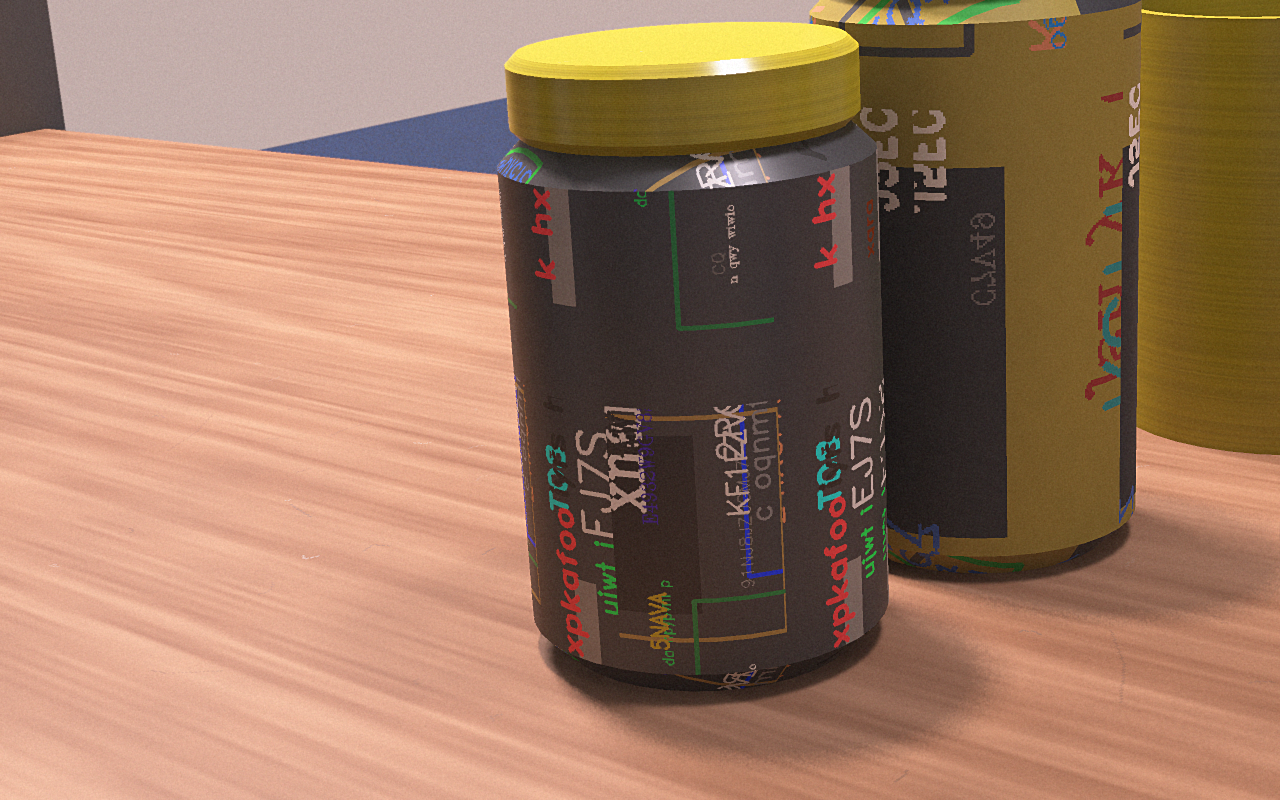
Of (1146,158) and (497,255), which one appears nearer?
(1146,158)

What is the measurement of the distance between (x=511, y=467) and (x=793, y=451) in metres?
0.16

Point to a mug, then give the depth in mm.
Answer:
[1210, 224], 456 mm

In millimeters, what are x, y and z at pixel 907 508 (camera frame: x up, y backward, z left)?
(-22, -401, -54)

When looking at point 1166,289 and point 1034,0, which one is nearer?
point 1034,0

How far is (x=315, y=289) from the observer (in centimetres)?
68.6

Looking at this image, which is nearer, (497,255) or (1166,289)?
(1166,289)

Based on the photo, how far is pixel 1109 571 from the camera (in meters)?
0.40

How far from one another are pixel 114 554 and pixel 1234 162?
0.871ft

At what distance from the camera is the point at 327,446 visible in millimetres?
514

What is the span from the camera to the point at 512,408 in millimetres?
537

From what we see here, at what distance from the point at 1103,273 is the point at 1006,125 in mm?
38

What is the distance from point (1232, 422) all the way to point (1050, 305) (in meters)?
0.10

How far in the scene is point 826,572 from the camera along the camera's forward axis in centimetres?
35.5

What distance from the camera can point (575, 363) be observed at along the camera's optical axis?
0.34 meters

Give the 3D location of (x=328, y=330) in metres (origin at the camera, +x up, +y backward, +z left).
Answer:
(0.022, -0.630, 0.098)

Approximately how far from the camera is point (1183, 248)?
46.3 centimetres

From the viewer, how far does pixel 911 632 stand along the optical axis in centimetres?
38.0
